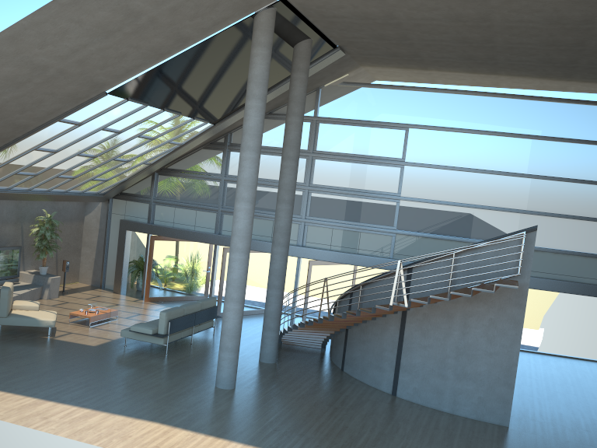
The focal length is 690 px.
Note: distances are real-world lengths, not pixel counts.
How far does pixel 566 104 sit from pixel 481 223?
354cm

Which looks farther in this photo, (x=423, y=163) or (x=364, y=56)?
(x=423, y=163)

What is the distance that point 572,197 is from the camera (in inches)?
684

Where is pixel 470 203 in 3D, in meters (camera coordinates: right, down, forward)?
(4.36, -0.52, 17.71)

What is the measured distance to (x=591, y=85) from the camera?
17.4 metres

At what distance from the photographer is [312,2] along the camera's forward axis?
1240cm

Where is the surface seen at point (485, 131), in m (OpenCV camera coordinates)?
(4.68, -2.30, 17.55)

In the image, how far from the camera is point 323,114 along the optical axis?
60.7 ft

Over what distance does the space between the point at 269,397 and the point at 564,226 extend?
364 inches

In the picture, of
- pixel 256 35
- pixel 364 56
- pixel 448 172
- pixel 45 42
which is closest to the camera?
pixel 45 42

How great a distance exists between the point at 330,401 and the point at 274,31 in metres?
7.10

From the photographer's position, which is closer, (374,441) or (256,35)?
(374,441)

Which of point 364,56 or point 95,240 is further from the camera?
point 95,240

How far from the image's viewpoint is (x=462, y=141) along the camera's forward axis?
17702 mm

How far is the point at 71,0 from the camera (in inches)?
377

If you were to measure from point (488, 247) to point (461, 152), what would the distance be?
571 cm

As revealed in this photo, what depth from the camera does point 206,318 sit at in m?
16.3

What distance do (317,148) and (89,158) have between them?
19.4ft

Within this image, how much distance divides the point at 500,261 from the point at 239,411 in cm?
531

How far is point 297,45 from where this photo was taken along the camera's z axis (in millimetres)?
14514

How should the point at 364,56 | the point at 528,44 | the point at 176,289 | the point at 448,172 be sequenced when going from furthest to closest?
the point at 176,289, the point at 448,172, the point at 364,56, the point at 528,44

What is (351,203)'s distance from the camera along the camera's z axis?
18.3 meters

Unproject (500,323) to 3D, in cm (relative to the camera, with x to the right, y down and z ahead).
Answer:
(361, 177, 1243)
